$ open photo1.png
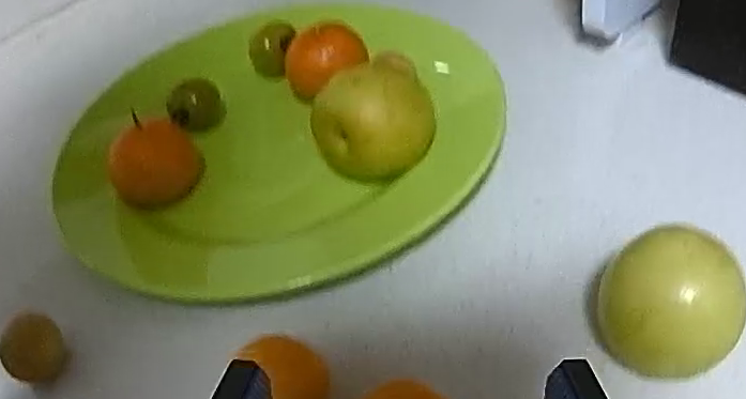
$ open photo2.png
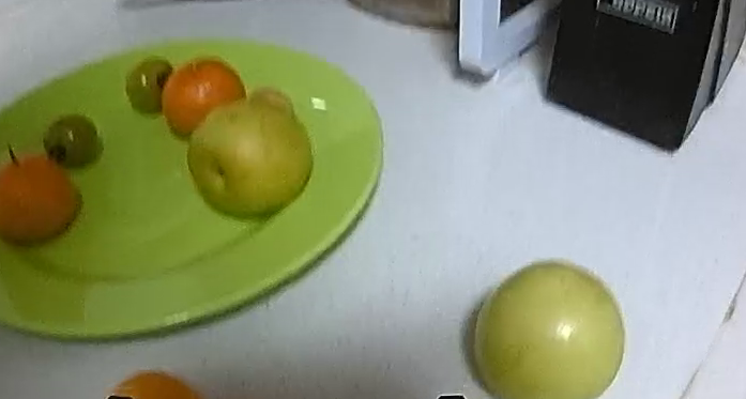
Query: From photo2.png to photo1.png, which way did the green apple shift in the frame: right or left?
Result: right
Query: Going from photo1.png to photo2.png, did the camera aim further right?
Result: yes
